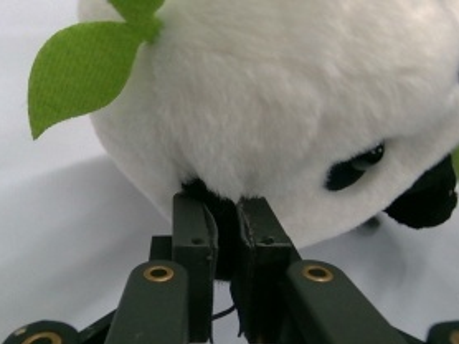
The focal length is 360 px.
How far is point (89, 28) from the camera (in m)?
0.089
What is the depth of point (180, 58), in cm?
9.1
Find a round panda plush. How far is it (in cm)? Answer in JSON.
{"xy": [298, 103], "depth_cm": 10.2}
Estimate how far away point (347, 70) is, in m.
0.105
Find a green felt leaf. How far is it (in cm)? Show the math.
Position in the image: (83, 62)
Edges: (28, 93), (142, 41)
Apparent size = √((142 - 28)² + (93 - 41)²) = 125 px
Real size ≈ 3.3 cm
Distance = focal length × real size / apparent size = 360 × 3.3 / 125 = 9.5 cm
